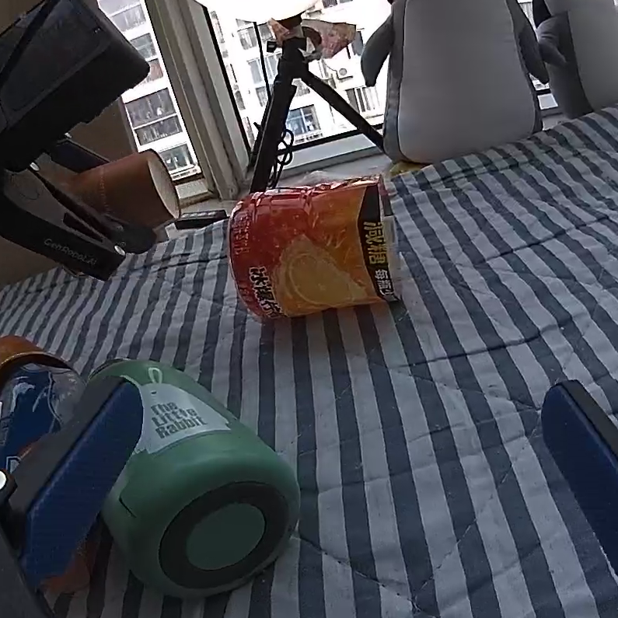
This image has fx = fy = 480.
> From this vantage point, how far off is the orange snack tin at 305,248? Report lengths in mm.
274 millimeters
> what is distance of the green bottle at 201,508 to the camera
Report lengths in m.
0.141 meters
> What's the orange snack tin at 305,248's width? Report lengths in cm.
9.8 centimeters
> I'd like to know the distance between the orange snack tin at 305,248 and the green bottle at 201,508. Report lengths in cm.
16.2 centimeters
